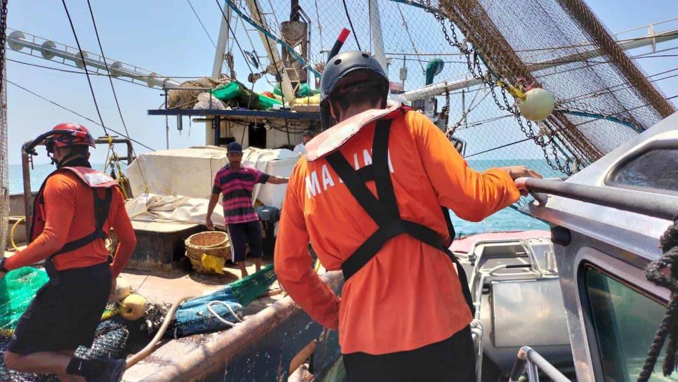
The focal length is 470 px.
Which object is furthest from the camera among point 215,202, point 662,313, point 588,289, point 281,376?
point 215,202

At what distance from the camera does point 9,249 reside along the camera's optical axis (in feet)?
24.1

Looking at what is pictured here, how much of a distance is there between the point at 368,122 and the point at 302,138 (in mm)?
8958

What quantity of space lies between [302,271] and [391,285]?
1.19 ft

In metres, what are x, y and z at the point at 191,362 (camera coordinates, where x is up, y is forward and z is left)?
(-0.58, 1.58, 0.50)

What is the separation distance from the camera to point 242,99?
10.2 m

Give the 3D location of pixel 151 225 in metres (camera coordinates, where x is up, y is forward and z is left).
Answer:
(-0.51, 7.01, 2.81)

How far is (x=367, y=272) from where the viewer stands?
1.41 metres

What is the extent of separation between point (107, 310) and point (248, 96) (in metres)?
6.55

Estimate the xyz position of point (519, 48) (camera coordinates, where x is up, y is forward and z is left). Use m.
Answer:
(1.94, 6.39, -2.46)

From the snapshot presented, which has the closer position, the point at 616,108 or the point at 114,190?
the point at 114,190

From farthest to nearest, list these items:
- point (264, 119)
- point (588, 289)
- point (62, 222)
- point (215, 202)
1. point (264, 119)
2. point (215, 202)
3. point (62, 222)
4. point (588, 289)

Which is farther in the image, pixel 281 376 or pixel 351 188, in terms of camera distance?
pixel 281 376

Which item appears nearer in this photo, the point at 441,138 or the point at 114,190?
the point at 441,138

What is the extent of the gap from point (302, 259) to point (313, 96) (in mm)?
9233

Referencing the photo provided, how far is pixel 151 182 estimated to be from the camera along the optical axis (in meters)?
8.45

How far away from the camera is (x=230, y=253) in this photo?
638 centimetres

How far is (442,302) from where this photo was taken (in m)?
1.40

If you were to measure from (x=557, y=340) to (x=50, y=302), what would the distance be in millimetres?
3270

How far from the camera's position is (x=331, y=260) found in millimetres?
1517

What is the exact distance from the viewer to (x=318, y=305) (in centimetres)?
168

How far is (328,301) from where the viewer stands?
170cm

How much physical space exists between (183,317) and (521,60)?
5.27 meters
